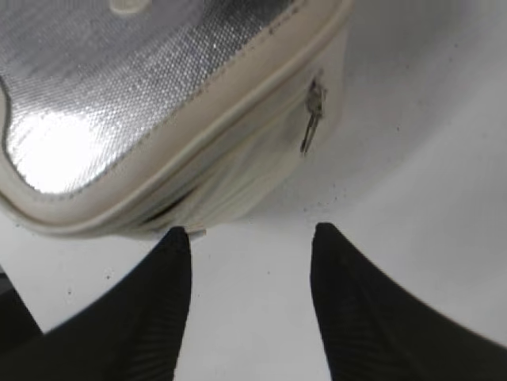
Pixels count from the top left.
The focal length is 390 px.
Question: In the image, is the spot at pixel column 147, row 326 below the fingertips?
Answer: Yes.

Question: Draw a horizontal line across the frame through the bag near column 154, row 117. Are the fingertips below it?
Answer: Yes.

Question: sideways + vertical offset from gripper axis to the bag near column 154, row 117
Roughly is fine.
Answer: Shift 3 cm left and 4 cm up.

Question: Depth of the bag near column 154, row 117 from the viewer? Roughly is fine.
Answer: Estimated at 11 cm.

